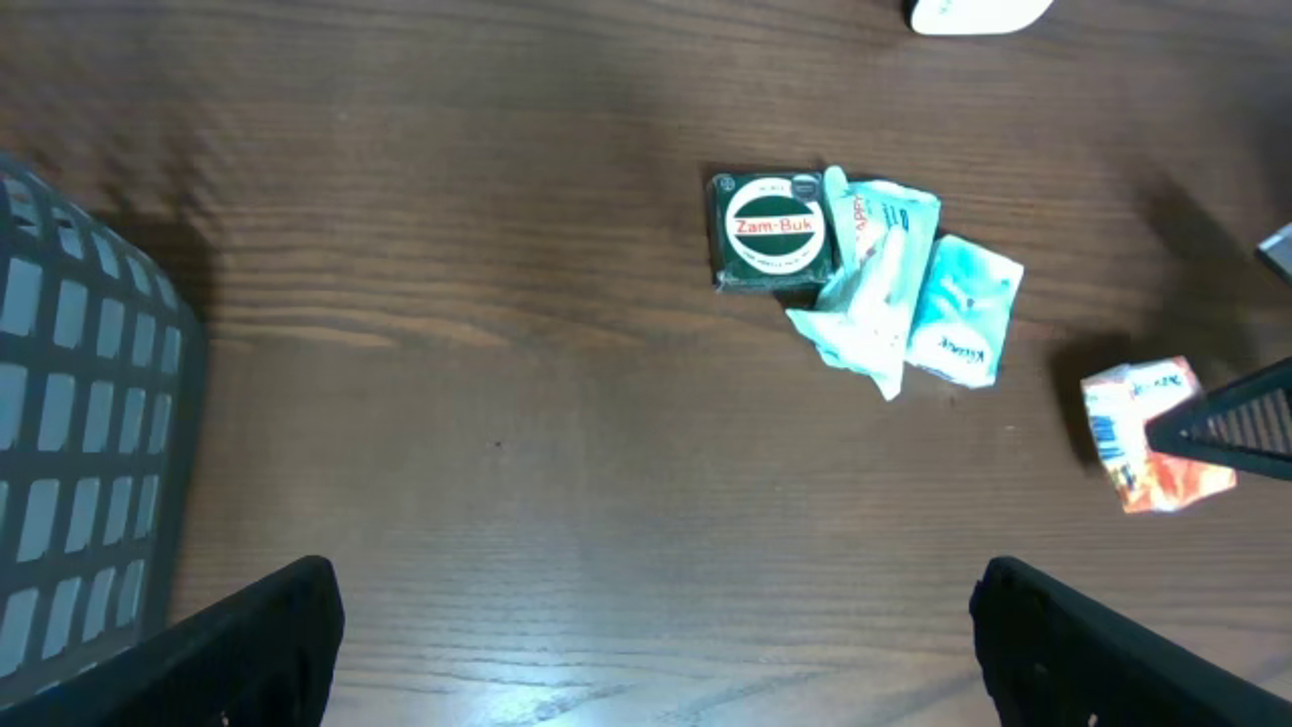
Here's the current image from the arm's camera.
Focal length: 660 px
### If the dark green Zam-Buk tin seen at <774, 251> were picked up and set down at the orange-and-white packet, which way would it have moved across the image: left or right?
right

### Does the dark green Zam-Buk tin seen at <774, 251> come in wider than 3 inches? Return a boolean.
false

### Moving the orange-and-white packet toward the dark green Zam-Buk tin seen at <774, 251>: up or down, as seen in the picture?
up

